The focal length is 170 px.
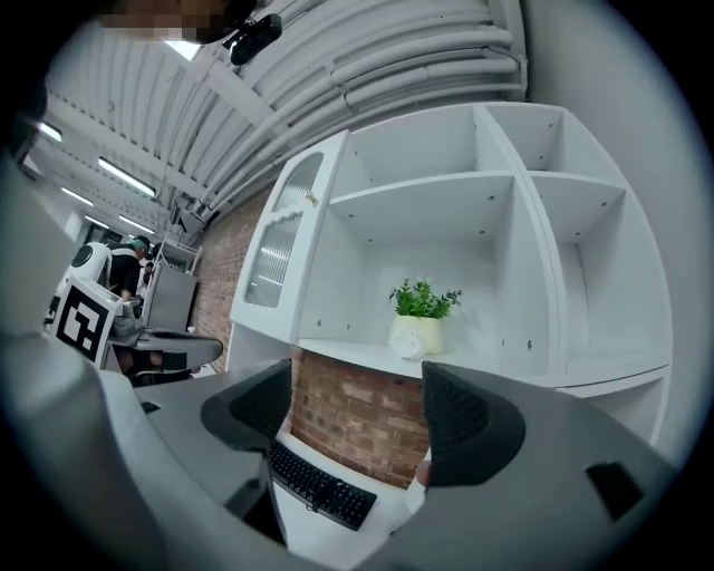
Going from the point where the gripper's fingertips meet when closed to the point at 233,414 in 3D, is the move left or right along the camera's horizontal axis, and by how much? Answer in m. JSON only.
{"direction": "left", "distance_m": 0.034}

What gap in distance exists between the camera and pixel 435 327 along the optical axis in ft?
1.094

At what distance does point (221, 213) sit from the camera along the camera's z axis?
2308 millimetres

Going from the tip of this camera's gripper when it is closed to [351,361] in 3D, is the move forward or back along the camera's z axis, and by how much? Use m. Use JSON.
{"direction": "forward", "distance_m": 0.132}

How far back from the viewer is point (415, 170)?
53.6 cm

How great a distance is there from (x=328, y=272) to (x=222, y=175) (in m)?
1.972

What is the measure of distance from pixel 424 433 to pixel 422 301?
1.326 feet

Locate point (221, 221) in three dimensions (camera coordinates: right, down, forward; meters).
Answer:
(-2.061, -0.919, 2.096)

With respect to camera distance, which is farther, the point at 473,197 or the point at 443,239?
the point at 443,239

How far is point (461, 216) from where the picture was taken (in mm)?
332

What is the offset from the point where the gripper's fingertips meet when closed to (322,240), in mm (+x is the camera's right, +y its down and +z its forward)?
(-67, -144, 258)

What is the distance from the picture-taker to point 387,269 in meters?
0.516

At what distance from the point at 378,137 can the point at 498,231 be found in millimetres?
454

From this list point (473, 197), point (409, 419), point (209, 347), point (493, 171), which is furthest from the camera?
point (409, 419)

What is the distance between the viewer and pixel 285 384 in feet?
0.249

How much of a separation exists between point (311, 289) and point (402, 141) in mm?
538

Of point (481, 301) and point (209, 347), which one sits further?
point (481, 301)

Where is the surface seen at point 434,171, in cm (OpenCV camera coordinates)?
(28.4, -40.2, 51.8)

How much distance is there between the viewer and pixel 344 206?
1.234 ft

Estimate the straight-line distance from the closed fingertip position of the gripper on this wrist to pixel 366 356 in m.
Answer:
0.143

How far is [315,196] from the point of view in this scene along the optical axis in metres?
0.381

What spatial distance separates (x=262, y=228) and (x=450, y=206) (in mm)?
516

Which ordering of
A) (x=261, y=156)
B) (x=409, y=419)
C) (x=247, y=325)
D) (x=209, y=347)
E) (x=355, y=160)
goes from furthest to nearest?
(x=261, y=156) → (x=355, y=160) → (x=409, y=419) → (x=247, y=325) → (x=209, y=347)

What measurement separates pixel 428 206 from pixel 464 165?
0.354 meters

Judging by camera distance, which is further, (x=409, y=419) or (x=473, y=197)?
(x=409, y=419)

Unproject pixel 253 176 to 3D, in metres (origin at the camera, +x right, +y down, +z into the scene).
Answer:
(-1.010, -1.033, 1.356)

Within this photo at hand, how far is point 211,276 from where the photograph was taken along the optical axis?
1.570 metres
